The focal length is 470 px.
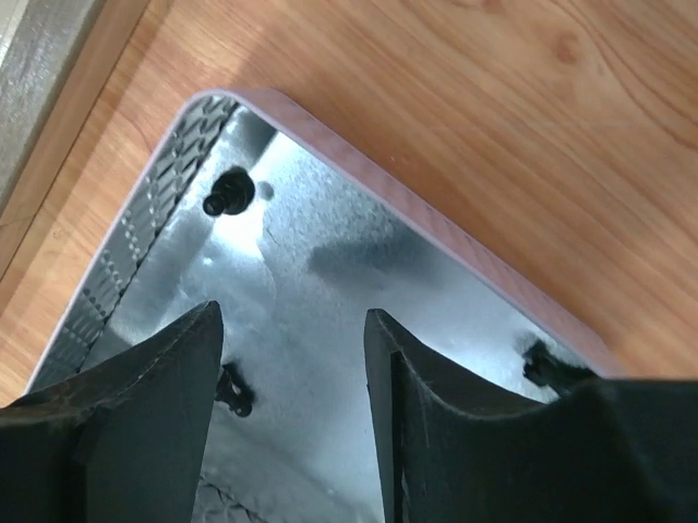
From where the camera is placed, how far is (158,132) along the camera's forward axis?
0.176 meters

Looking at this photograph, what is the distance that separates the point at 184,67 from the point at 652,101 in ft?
0.520

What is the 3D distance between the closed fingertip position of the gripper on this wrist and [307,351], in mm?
53

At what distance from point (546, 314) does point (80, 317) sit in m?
0.160

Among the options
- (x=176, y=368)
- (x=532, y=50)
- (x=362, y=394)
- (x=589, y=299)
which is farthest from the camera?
(x=362, y=394)

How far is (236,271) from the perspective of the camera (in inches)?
7.41

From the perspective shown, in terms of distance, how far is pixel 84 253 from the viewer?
0.646ft

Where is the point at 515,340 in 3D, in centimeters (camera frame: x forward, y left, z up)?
(18.5, -6.3, -3.0)

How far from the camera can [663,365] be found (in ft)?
0.606

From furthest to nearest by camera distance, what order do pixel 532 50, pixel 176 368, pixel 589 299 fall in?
pixel 589 299
pixel 532 50
pixel 176 368

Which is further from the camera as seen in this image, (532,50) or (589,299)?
(589,299)

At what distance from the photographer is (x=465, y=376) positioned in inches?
3.55

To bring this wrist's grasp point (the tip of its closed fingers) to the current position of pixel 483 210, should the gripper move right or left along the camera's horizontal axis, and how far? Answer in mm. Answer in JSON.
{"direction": "right", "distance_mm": 67}

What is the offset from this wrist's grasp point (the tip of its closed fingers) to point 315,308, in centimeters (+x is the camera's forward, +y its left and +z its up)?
(4.2, -0.5, -0.2)

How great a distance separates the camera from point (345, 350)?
0.194 meters

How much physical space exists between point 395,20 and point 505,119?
49 millimetres

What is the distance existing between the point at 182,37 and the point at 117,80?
0.104ft

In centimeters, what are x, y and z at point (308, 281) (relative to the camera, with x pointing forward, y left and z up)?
(18.6, 1.7, -0.8)

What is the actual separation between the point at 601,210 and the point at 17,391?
0.279 metres

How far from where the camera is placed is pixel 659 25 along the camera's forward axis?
14.9 cm

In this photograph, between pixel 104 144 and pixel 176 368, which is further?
pixel 104 144

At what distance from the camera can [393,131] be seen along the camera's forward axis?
0.548 feet

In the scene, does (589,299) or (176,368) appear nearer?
(176,368)

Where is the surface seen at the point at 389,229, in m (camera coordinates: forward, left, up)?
(0.176, -0.015, 0.012)

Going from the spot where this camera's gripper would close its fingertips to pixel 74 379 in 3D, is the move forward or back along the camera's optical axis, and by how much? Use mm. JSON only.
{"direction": "back", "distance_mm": 65}

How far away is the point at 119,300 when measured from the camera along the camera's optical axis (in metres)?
0.197
